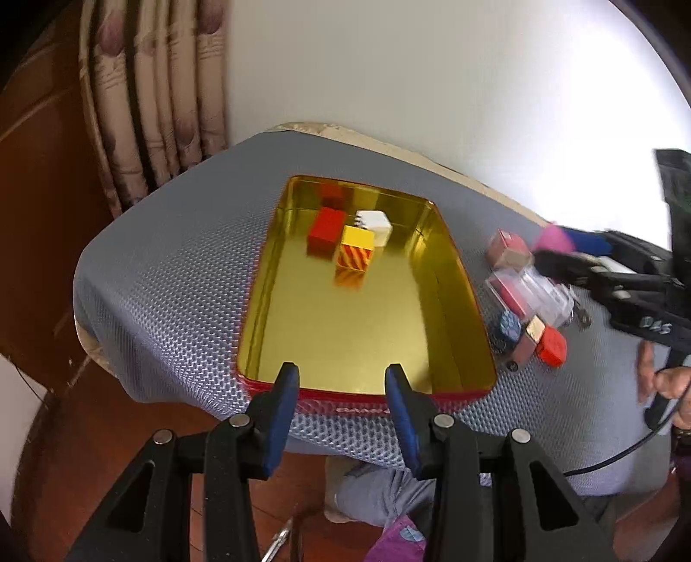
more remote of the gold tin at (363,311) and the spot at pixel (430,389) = The gold tin at (363,311)
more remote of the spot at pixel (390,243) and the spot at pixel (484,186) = The spot at pixel (484,186)
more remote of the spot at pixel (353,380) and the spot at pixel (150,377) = The spot at pixel (150,377)
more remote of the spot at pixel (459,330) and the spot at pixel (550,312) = The spot at pixel (550,312)
